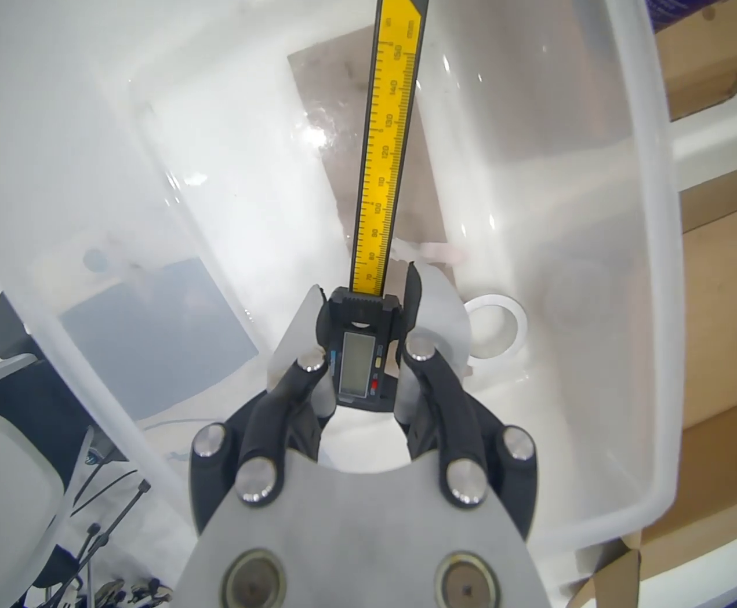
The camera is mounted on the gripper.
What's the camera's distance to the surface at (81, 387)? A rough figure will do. 21cm
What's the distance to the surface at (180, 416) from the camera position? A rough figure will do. 22cm
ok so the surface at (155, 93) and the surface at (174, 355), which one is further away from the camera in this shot the surface at (174, 355)
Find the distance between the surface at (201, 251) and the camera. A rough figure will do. 17cm
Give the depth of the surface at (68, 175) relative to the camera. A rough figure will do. 15cm
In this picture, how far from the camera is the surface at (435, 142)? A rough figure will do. 15cm
